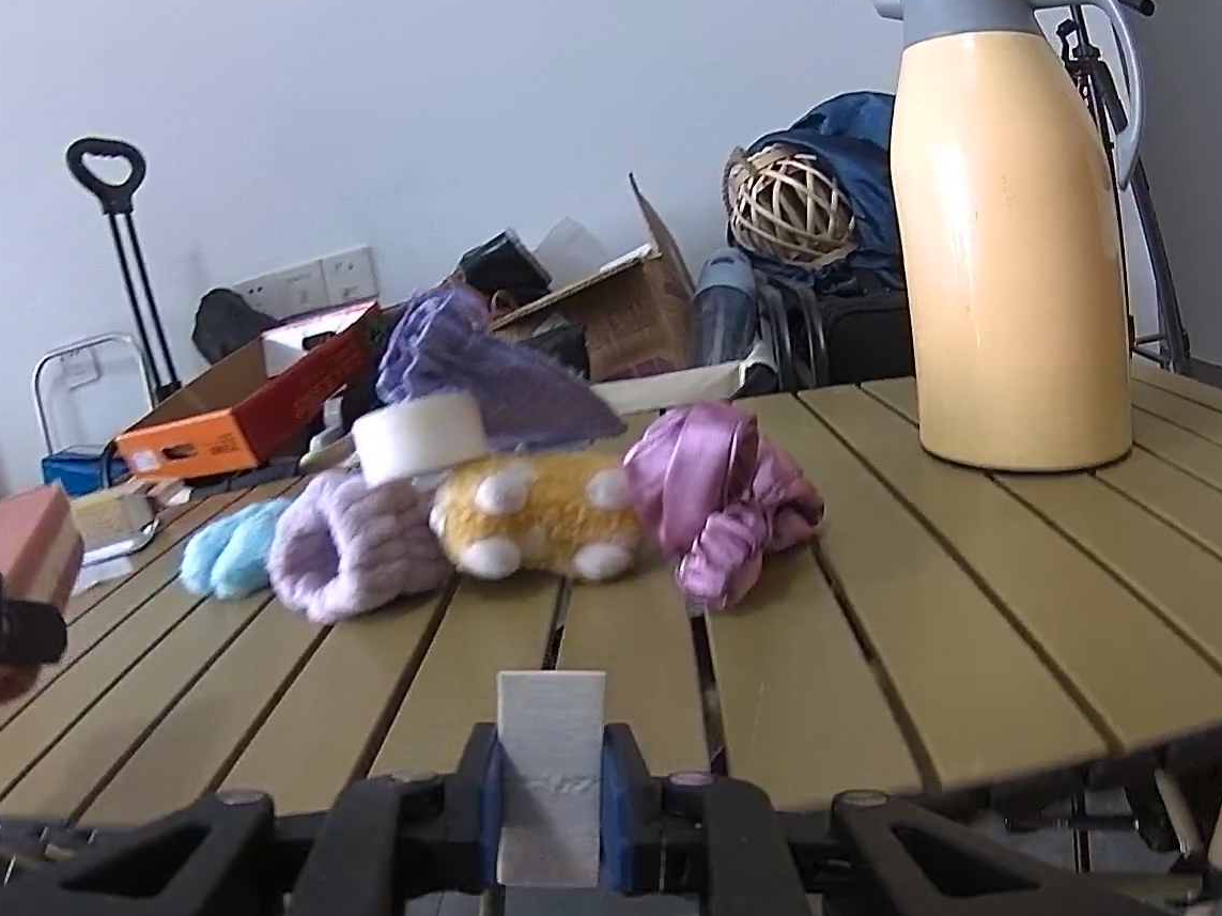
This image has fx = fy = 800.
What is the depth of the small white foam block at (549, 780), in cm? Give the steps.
Physical span ≈ 3.7 cm
Opposite edges: (547, 887), (552, 671)
Span in the image = sqrt((552 - 547)^2 + (887 - 671)^2) = 216 px
Distance from the camera = focal length * physical span / span in the image = 800 * 3.7 / 216 = 13.7 cm
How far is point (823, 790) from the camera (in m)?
0.20
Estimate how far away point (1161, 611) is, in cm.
23.4
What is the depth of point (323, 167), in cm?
118.3
